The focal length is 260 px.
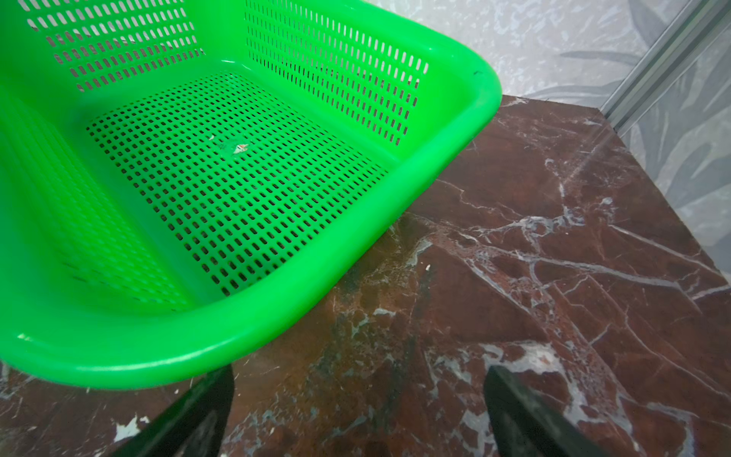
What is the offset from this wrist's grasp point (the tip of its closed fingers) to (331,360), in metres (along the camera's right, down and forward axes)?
(-0.016, 0.023, 0.060)

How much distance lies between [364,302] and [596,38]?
1.428 feet

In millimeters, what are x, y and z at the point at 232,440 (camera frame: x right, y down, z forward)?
(-64, 100, 131)

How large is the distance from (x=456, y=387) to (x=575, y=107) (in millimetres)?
399

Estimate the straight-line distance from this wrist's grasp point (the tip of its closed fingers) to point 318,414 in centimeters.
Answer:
6.5

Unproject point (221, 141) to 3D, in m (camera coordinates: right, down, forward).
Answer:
(-0.134, -0.081, 0.251)

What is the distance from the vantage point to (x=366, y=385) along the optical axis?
0.149 m

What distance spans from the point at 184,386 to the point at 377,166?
0.210 m

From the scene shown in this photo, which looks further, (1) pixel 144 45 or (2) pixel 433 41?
(1) pixel 144 45

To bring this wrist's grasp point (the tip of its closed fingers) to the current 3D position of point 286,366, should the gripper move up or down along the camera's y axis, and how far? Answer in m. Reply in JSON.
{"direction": "down", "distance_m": 0.024}

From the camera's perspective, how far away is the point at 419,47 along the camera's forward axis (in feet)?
0.660

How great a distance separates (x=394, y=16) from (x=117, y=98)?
29.8 centimetres

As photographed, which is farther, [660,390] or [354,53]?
[354,53]

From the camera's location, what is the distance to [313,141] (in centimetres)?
26.1

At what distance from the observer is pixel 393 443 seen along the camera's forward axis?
0.135 metres

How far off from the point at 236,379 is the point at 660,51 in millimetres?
559

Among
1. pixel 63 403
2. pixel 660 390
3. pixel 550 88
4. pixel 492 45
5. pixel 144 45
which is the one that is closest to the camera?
pixel 63 403

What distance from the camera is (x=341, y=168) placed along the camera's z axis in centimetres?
24.2

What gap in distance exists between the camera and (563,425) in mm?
65

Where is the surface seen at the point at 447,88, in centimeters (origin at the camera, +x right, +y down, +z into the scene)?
(6.7, -9.8, 19.0)

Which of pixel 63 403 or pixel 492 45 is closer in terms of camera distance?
pixel 63 403

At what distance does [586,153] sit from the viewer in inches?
11.63

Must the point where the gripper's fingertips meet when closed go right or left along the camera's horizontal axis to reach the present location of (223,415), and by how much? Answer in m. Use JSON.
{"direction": "left", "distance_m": 0.047}

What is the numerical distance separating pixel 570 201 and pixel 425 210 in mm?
148

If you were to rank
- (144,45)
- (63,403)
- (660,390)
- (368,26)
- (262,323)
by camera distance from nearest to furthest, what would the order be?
(262,323), (63,403), (660,390), (368,26), (144,45)

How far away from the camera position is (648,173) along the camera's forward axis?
12.91 inches

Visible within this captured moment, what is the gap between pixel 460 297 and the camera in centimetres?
18.4
